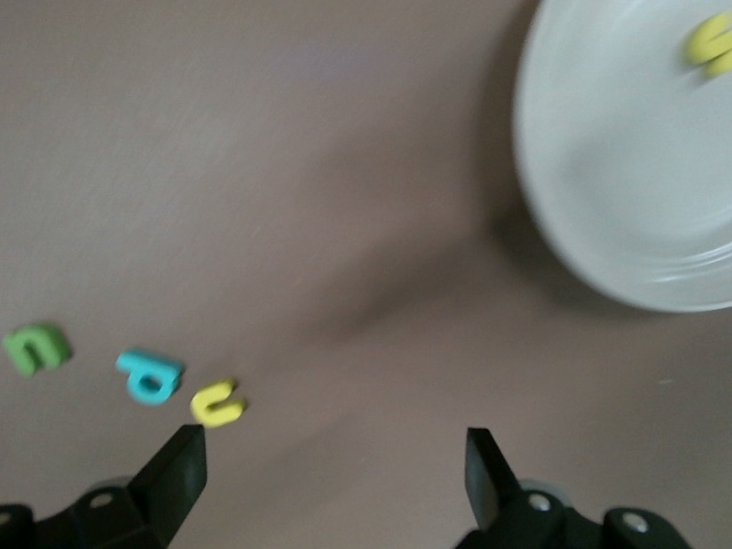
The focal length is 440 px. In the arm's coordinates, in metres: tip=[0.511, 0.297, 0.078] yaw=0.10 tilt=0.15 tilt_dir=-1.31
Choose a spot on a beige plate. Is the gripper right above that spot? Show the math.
Beige plate: pixel (618, 195)
Where the gripper would land: (343, 342)
Error right in the picture ≈ 0.142 m
Error up in the picture ≈ 0.080 m
Picture right, in the arm's axes = (cos(yaw), sin(yaw)) = (cos(0.10), sin(0.10)) = (0.995, 0.100)
Picture up, in the arm's axes = (-sin(yaw), cos(yaw)) = (-0.100, 0.995)
Move = error right × picture right + error up × picture up = 0.142 × (0.995, 0.100) + 0.080 × (-0.100, 0.995) = (0.133, 0.094) m
Goal = tip + move = (0.511, 0.297) + (0.133, 0.094) = (0.644, 0.391) m
Distance to move = √(0.133² + 0.094²) = 0.163 m
Lined up (within 0.02 m)? 0.163 ≥ 0.02, so no
